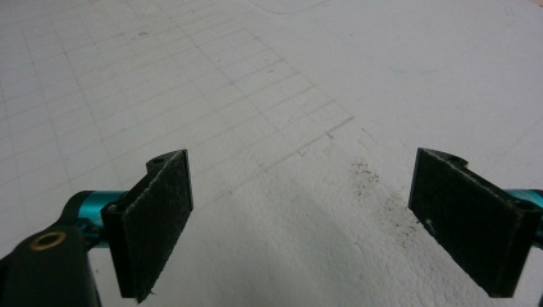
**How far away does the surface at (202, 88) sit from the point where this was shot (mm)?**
About 205 mm.

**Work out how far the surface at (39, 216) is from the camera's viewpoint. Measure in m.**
About 0.15 m.

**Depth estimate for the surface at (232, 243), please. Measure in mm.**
About 135 mm.

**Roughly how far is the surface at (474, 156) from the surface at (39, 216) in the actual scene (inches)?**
About 10 in.

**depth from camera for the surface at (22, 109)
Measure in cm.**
About 19 cm.

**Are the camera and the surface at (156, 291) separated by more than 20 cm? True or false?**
False.

